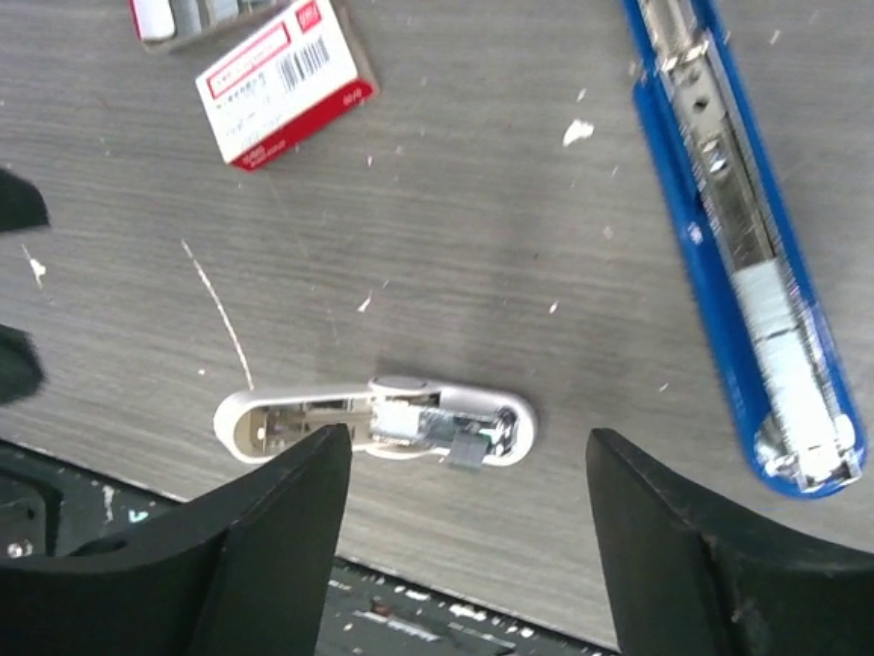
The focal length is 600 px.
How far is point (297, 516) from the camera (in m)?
0.112
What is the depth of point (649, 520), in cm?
10.2
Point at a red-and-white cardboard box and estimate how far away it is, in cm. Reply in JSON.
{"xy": [300, 71], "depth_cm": 22.3}
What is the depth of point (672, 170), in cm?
19.5
